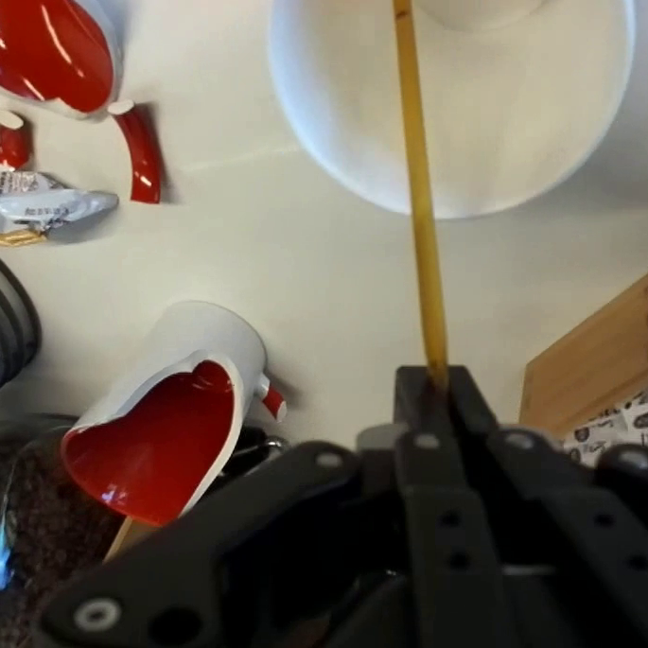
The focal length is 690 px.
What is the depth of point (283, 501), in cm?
10.8
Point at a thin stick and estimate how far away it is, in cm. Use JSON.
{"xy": [435, 356], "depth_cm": 16.4}
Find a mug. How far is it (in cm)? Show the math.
Location: (149, 443)
Endpoints: (110, 506), (252, 328)
Size in pixels = sqrt((252 - 110)^2 + (506 - 328)^2) = 228 px
Real size ≈ 13.3 cm
Depth = focal length * real size / size in pixels = 690 * 13.3 / 228 = 40.2 cm
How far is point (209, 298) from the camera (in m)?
0.422
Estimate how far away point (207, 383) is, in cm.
44.9
